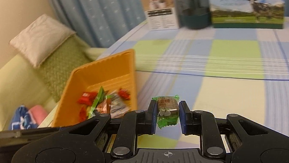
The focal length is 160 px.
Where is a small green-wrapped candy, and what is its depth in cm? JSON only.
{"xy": [167, 107], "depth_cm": 13.7}
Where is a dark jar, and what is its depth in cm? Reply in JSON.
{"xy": [193, 7], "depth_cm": 56.0}
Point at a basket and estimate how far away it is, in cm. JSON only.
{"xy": [117, 65], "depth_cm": 45.5}
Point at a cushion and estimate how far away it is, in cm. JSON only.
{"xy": [40, 37], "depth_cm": 87.1}
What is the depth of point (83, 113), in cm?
35.4
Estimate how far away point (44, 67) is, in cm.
87.4
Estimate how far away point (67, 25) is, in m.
1.234
